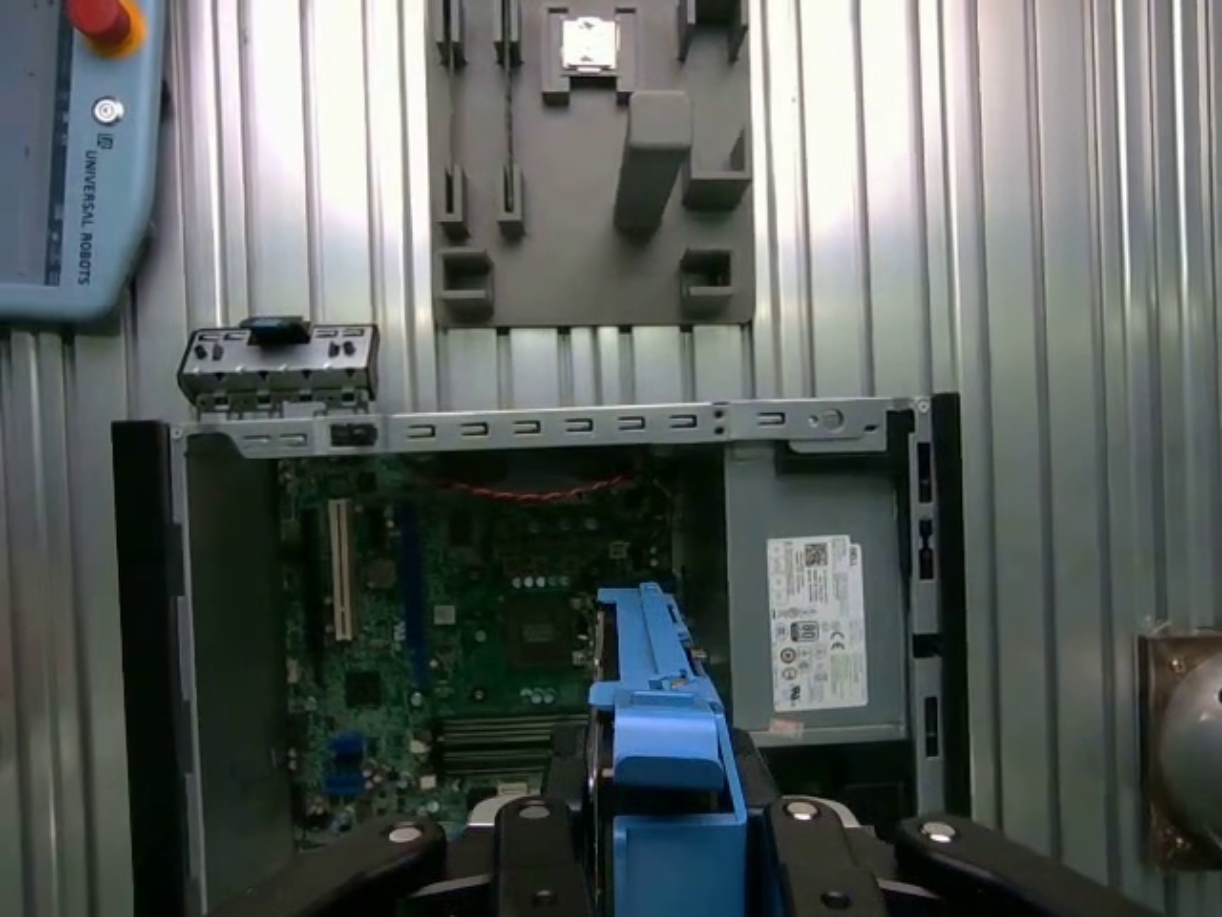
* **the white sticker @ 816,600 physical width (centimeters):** 4.2
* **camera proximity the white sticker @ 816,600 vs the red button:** white sticker
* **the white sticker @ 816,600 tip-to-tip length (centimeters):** 7.7
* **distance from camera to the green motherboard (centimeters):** 47.1
